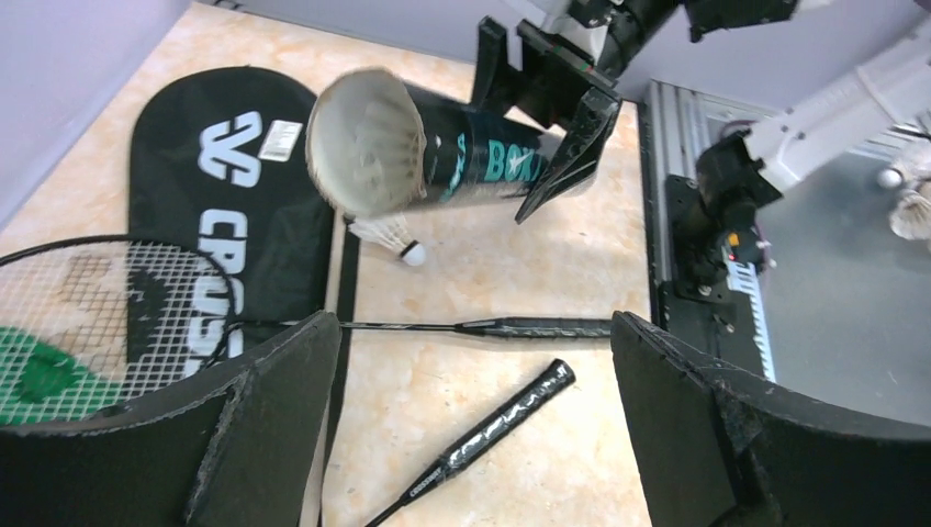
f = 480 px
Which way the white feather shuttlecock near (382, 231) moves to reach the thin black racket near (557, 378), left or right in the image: right.
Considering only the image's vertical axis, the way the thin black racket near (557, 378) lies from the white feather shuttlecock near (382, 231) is down.
